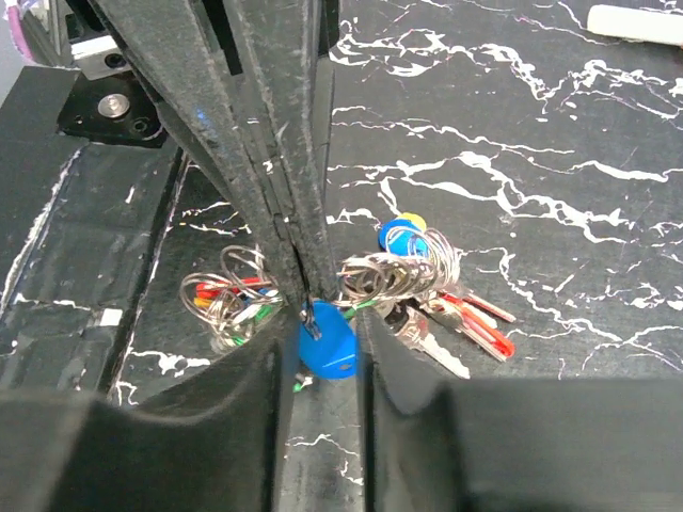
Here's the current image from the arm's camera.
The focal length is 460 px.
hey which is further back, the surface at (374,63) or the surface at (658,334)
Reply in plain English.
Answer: It would be the surface at (374,63).
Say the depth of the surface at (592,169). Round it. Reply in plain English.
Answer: The surface at (592,169) sits about 12 inches away.
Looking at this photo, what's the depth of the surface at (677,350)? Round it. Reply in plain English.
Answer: Close to 10 inches.
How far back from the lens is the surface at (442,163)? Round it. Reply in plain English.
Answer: The camera is 12 inches from the surface at (442,163).
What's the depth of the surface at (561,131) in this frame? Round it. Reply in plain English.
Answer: Looks like 12 inches.
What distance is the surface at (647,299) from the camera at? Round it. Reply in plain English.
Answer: The surface at (647,299) sits about 10 inches away.
